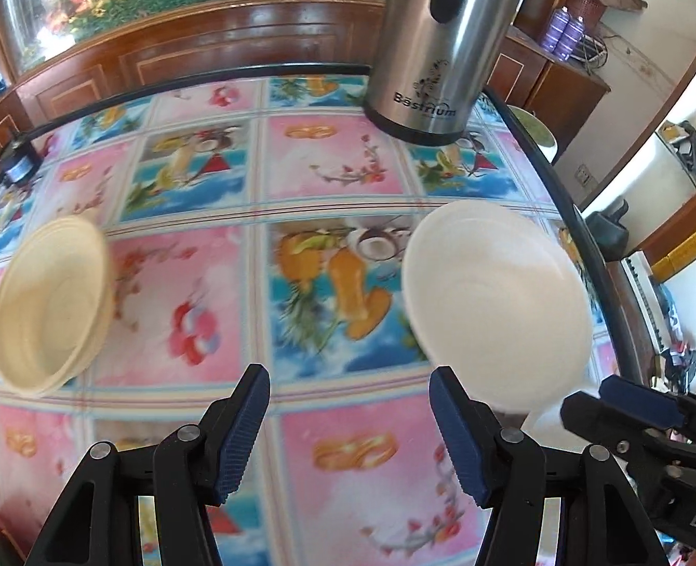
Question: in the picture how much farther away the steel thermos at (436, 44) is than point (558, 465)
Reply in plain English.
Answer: About 157 mm further away.

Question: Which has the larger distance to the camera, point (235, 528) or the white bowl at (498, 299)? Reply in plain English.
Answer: The white bowl at (498, 299) is further away.

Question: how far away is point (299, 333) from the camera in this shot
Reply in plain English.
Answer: About 212 mm.

